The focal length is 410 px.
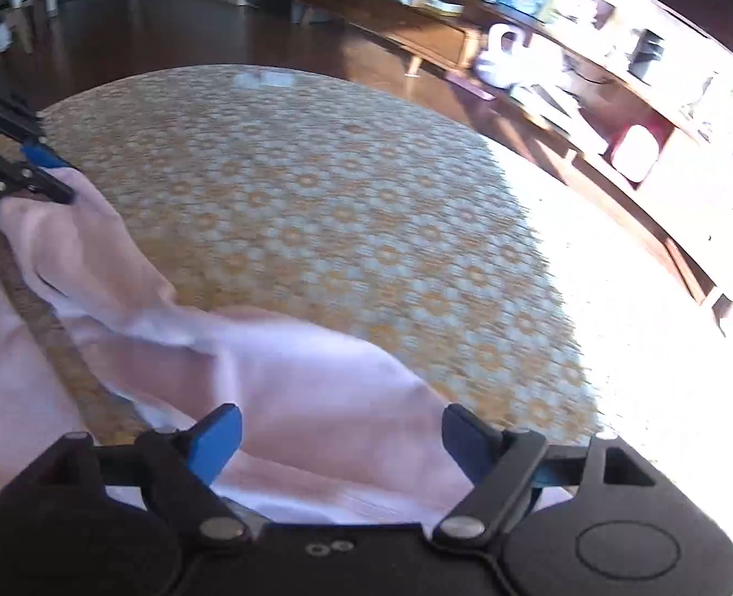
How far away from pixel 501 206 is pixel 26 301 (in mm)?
388

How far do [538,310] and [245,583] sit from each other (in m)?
0.275

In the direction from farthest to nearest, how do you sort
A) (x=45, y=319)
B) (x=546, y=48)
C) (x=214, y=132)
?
(x=546, y=48), (x=214, y=132), (x=45, y=319)

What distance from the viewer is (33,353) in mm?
183

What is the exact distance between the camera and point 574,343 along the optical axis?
26.5 cm

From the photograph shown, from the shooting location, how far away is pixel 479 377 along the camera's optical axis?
236 millimetres

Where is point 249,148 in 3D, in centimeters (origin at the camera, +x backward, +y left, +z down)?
(-33.5, 10.3, -13.4)

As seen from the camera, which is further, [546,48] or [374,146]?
[546,48]

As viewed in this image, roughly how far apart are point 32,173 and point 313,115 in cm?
27.2

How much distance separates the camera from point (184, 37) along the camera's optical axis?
5.713 feet

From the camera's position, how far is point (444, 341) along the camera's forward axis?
0.247 meters

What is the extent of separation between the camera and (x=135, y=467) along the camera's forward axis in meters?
0.069

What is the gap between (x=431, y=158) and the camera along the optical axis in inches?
14.55

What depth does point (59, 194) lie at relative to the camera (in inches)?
9.11

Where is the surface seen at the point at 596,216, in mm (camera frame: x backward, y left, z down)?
(-374, -243, -88)

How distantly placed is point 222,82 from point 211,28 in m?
2.087

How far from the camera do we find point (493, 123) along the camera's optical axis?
59.62 inches

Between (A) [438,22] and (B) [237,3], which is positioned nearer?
(A) [438,22]

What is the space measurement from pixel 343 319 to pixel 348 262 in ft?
0.151

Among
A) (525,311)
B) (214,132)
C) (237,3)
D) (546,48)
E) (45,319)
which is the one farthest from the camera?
(237,3)

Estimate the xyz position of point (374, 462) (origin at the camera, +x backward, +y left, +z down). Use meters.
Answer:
(-0.162, -0.004, 0.069)

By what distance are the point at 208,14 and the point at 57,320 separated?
9.236ft

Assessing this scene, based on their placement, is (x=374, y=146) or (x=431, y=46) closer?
(x=374, y=146)
